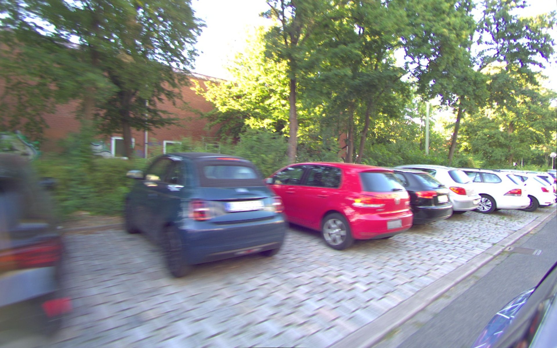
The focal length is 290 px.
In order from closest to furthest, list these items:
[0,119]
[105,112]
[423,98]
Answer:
[423,98]
[105,112]
[0,119]

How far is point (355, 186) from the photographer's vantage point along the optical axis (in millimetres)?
4930

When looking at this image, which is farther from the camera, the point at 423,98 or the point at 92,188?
the point at 423,98

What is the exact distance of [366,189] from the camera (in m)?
4.79

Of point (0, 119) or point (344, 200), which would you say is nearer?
point (344, 200)

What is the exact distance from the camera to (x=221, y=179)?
379 centimetres

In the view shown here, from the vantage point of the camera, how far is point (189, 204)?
3.41 m

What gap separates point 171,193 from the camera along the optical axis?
3.74m

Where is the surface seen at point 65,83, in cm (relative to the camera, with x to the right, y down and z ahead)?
(-436, -176, 601)

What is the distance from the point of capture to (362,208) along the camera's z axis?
4714mm

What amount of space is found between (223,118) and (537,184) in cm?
1919

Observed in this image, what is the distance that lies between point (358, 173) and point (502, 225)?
5.80 metres

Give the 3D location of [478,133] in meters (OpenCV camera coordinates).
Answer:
(19.35, -3.41, 27.36)

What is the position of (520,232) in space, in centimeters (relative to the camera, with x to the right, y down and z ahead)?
(613, 149, 718)

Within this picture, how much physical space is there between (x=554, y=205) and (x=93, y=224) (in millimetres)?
17310

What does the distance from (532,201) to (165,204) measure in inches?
530

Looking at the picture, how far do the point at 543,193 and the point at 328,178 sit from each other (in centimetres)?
1061

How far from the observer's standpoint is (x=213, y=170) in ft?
12.2

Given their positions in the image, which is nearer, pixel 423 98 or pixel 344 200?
pixel 344 200

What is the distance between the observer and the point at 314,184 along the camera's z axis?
18.2 ft

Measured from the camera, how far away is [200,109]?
2551 cm

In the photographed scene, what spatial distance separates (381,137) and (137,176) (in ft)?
126

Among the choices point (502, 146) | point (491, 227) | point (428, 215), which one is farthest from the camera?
point (502, 146)
